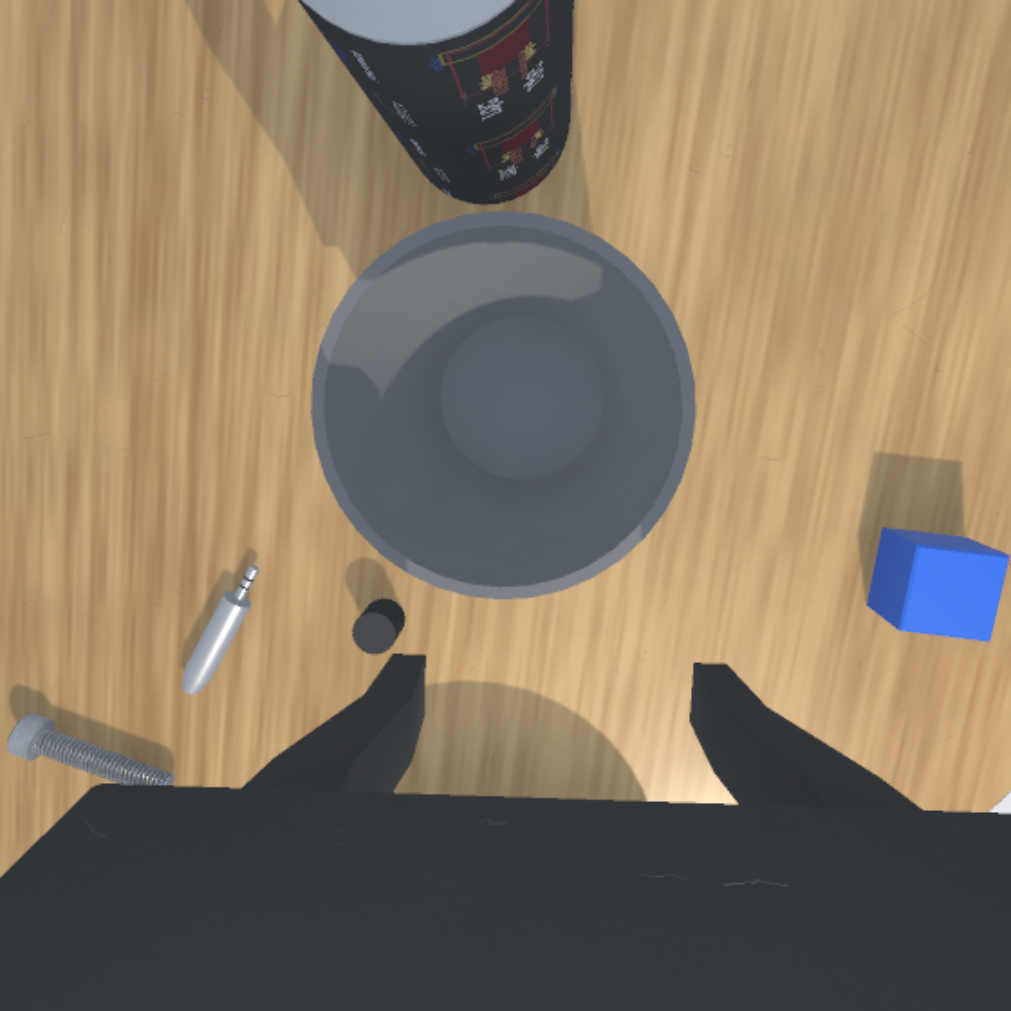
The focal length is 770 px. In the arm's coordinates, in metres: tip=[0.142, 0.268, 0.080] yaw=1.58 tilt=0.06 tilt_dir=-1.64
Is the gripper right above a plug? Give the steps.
Plug: at (217, 636)
Going straight down, the gripper lands at: (560, 564)
Gap right in the picture ≈ -0.120 m
Gap up in the picture ≈ -0.029 m
Picture right, in the arm's axes = (cos(yaw), sin(yaw)) = (cos(1.58), sin(1.58)) = (-0.009, 1.000)
Picture up, in the arm's axes = (-sin(yaw), cos(yaw)) = (-1.000, -0.009)
Move = gap right · picture right + gap up · picture up = -0.120 · (-0.009, 1.000) + (-0.029) · (-1.000, -0.009) = (0.030, -0.120) m
Goal = tip + move = (0.142, 0.268) + (0.030, -0.120) = (0.172, 0.148) m
Length of the move = √(0.030² + (-0.120)²) = 0.124 m
Lined up (within 0.02 m)? 0.124 ≥ 0.02, so no
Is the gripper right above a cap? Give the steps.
Cap: at (378, 625)
Going straight down, the gripper lands at: (560, 564)
Gap right in the picture ≈ -0.061 m
Gap up in the picture ≈ -0.019 m
Picture right, in the arm's axes = (cos(yaw), sin(yaw)) = (cos(1.58), sin(1.58)) = (-0.009, 1.000)
Picture up, in the arm's axes = (-sin(yaw), cos(yaw)) = (-1.000, -0.009)
Move = gap right · picture right + gap up · picture up = -0.061 · (-0.009, 1.000) + (-0.019) · (-1.000, -0.009) = (0.020, -0.061) m
Goal = tip + move = (0.142, 0.268) + (0.020, -0.061) = (0.162, 0.207) m
Length of the move = √(0.020² + (-0.061)²) = 0.064 m
Lined up (within 0.02 m)? 0.064 ≥ 0.02, so no
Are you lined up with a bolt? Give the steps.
Bolt: at (80, 753)
Going straight down, the gripper lands at: (560, 564)
Gap right in the picture ≈ -0.175 m
Gap up in the picture ≈ -0.077 m
Picture right, in the arm's axes = (cos(yaw), sin(yaw)) = (cos(1.58), sin(1.58)) = (-0.009, 1.000)
Picture up, in the arm's axes = (-sin(yaw), cos(yaw)) = (-1.000, -0.009)
Move = gap right · picture right + gap up · picture up = -0.175 · (-0.009, 1.000) + (-0.077) · (-1.000, -0.009) = (0.079, -0.174) m
Goal = tip + move = (0.142, 0.268) + (0.079, -0.174) = (0.221, 0.094) m
Length of the move = √(0.079² + (-0.174)²) = 0.191 m
Lined up (within 0.02 m)? 0.191 ≥ 0.02, so no
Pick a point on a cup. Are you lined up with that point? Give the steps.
Cup: at (502, 405)
Going straight down, the gripper lands at: (560, 564)
Gap right in the picture ≈ -0.021 m
Gap up in the picture ≈ 0.055 m
Picture right, in the arm's axes = (cos(yaw), sin(yaw)) = (cos(1.58), sin(1.58)) = (-0.009, 1.000)
Picture up, in the arm's axes = (-sin(yaw), cos(yaw)) = (-1.000, -0.009)
Move = gap right · picture right + gap up · picture up = -0.021 · (-0.009, 1.000) + 0.055 · (-1.000, -0.009) = (-0.055, -0.021) m
Goal = tip + move = (0.142, 0.268) + (-0.055, -0.021) = (0.087, 0.247) m
Length of the move = √((-0.055)² + (-0.021)²) = 0.059 m
Lined up (within 0.02 m)? 0.059 ≥ 0.02, so no
